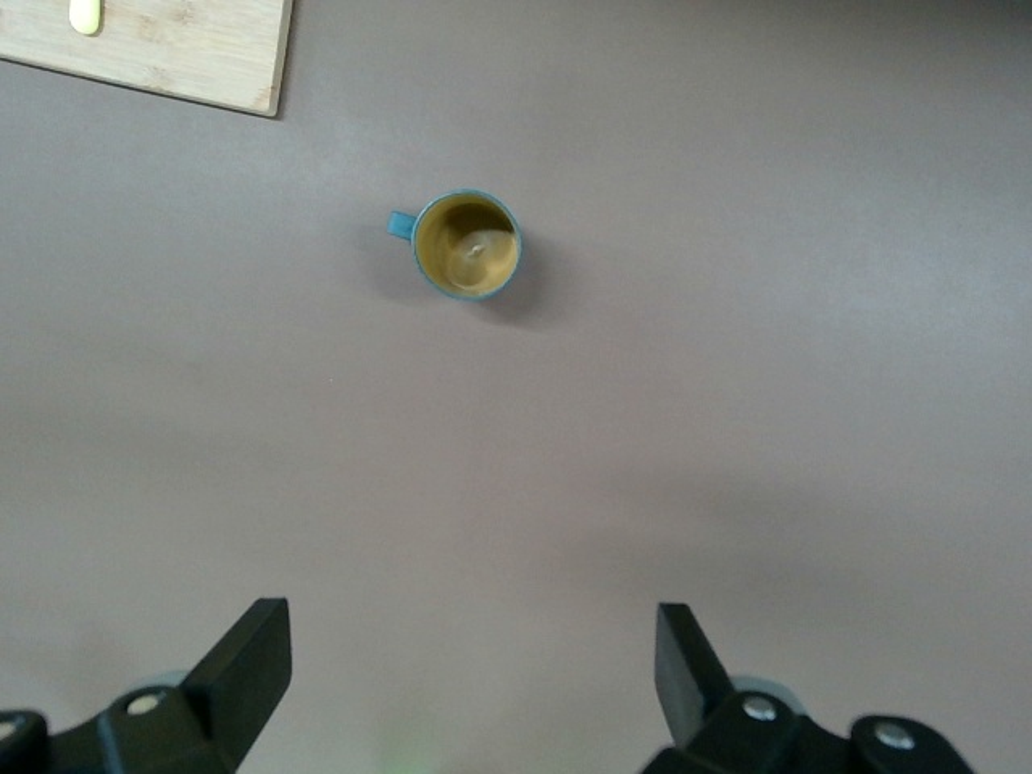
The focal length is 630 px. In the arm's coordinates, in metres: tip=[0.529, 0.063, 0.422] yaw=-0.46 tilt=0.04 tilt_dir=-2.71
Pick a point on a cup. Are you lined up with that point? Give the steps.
Cup: at (468, 241)
Spot straight below the gripper: (514, 388)
Error right in the image ≈ -0.038 m
Error up in the image ≈ 0.134 m
Image right, in the arm's axes = (cos(yaw), sin(yaw)) = (cos(-0.46), sin(-0.46)) = (0.896, -0.444)
Image up, in the arm's axes = (-sin(yaw), cos(yaw)) = (0.444, 0.896)
Move = error right × image right + error up × image up = -0.038 × (0.896, -0.444) + 0.134 × (0.444, 0.896) = (0.025, 0.137) m
New position = tip + move = (0.529, 0.063) + (0.025, 0.137) = (0.554, 0.200) m
Length of the move = √(0.025² + 0.137²) = 0.139 m
Lined up (within 0.02 m)? 0.139 ≥ 0.02, so no
